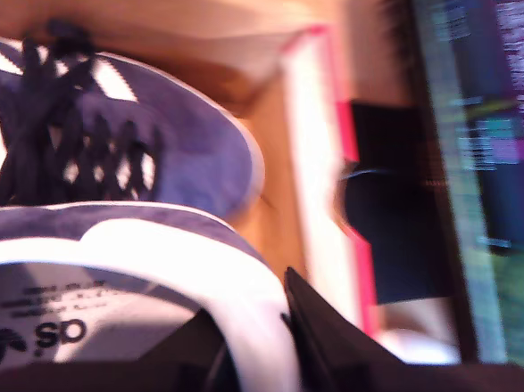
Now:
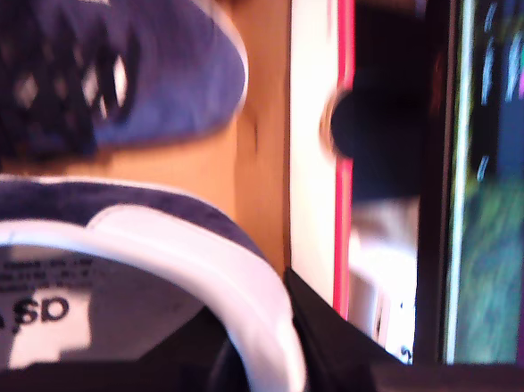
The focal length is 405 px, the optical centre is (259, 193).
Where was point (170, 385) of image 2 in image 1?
on the gripper
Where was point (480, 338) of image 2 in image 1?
out of view
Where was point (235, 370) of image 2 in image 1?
on the gripper
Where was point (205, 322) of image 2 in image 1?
on the gripper
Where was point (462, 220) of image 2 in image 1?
[501, 317]
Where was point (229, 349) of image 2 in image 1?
on the gripper
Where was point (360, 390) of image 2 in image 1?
on the gripper
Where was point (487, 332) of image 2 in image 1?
out of view
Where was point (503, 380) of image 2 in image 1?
on the gripper
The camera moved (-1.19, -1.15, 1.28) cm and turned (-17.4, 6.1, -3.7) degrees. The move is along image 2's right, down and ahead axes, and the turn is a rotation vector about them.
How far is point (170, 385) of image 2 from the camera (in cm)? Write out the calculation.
Match in image 1: it moves with the camera, so can't triangulate
Depth ≈ 5.4 cm
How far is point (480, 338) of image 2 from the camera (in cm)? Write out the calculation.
Match in image 1: out of view, so can't triangulate
Depth ≈ 22.6 cm
